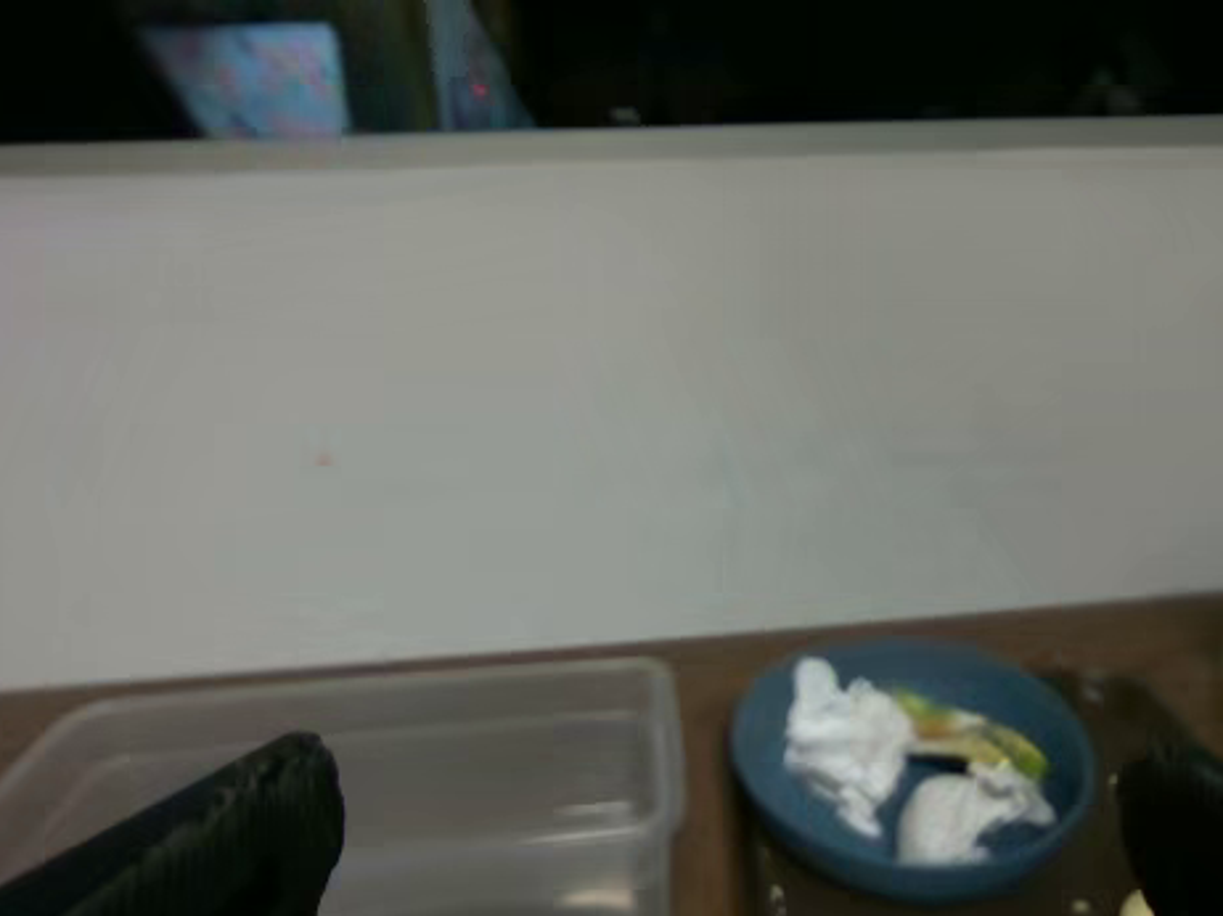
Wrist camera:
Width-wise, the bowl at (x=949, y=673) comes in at 19 centimetres.
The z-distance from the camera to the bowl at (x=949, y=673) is 57 centimetres.
